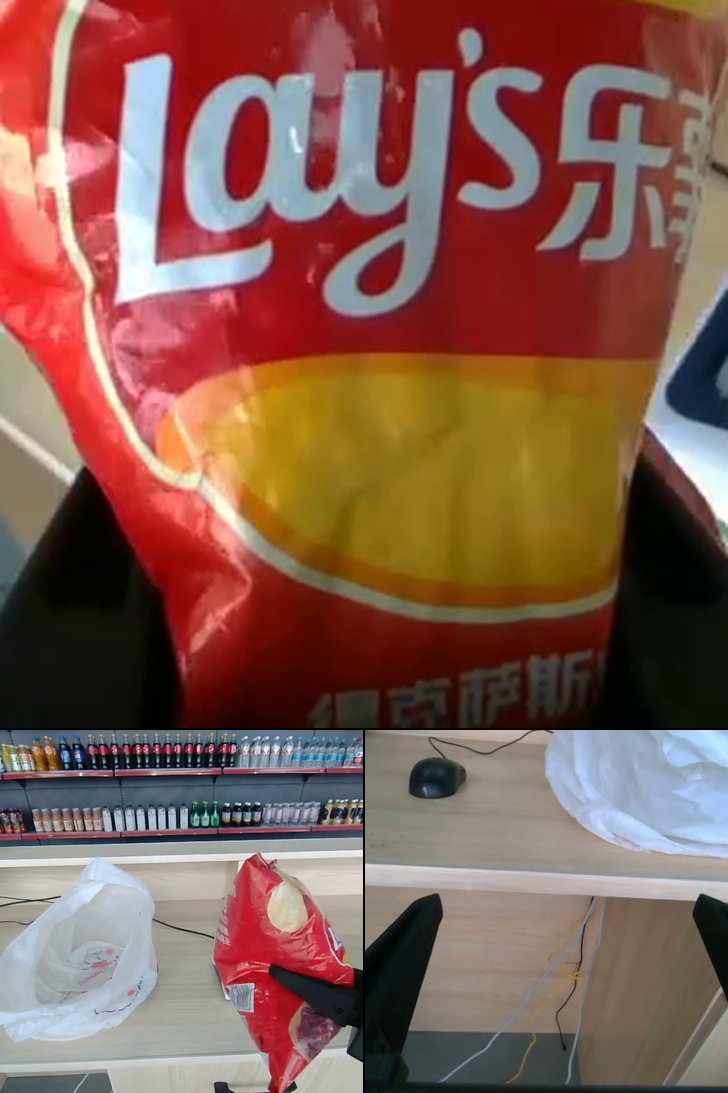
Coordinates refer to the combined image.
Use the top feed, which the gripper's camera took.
[request] If I'm looking through this camera, how far away is the point at (x=508, y=134)?
(a) 229 mm
(b) 65 mm
(c) 35 mm
(d) 122 mm
[reply] b
[request] Estimate depth: the point at (x=196, y=497).
(a) 66 mm
(b) 142 mm
[reply] a
[request] I'd like the distance from the camera to the point at (x=469, y=410).
(a) 37 mm
(b) 69 mm
[reply] b
[request] Is the point at (x=494, y=421) less than 100 mm from the camera?
(a) Yes
(b) No
[reply] a
